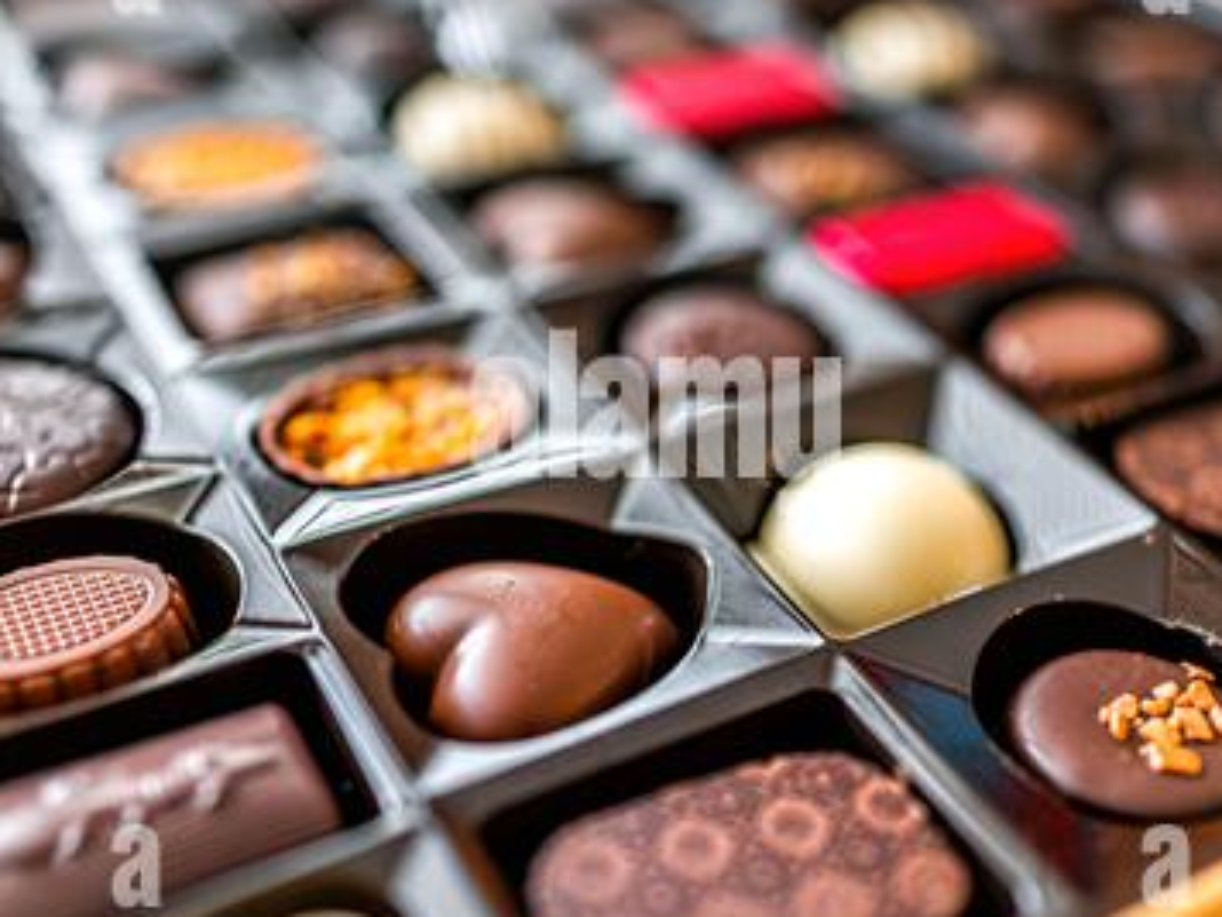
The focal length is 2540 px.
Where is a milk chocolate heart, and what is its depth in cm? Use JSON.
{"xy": [526, 647], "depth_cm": 23.8}
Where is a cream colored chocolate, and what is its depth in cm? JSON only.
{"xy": [880, 537], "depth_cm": 25.8}
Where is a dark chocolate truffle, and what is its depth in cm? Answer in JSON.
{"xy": [753, 863], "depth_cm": 21.8}
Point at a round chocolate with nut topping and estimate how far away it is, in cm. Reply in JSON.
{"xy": [1131, 753], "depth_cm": 22.8}
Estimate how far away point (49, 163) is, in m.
0.33
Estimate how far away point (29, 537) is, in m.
0.25
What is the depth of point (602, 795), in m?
0.23
